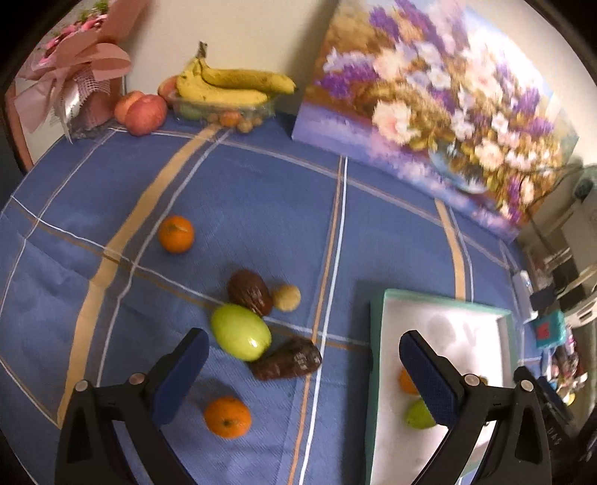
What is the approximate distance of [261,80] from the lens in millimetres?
270

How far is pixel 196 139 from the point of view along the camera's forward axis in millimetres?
290

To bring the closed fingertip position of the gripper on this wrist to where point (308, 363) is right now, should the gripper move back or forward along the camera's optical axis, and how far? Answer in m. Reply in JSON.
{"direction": "forward", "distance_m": 0.032}

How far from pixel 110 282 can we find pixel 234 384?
0.16m

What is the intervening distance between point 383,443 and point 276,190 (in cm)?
31.1

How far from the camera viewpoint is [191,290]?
193 millimetres

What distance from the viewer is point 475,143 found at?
0.28 meters

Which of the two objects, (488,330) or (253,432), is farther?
(488,330)

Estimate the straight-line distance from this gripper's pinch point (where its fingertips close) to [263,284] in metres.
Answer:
0.07

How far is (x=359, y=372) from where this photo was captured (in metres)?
0.20

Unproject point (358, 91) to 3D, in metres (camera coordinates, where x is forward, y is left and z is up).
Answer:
(0.270, -0.086, 0.260)

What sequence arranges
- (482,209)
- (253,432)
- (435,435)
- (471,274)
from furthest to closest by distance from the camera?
(482,209) > (471,274) > (435,435) > (253,432)

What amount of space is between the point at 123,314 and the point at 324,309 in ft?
0.64

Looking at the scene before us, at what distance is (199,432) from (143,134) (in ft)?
1.36

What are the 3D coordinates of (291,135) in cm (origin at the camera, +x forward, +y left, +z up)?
(33.9, 1.6, 21.1)

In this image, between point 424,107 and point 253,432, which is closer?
point 253,432

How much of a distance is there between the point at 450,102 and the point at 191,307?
45.7 cm

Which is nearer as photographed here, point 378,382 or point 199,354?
point 199,354

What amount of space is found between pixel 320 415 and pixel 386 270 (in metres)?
0.18

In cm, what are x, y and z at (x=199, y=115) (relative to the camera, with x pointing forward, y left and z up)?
(30.4, 17.5, 25.2)

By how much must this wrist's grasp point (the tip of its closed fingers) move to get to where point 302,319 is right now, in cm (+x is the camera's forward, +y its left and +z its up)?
(7.9, -0.1, -1.9)

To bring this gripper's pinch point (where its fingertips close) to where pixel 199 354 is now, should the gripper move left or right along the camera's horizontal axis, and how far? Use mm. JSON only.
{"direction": "left", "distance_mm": 46}

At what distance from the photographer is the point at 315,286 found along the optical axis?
228 mm

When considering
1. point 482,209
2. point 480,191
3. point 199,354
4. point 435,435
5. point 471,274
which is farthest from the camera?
point 482,209

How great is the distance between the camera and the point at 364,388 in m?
0.19

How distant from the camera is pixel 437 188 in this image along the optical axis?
0.36m

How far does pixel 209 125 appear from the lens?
12.49 inches
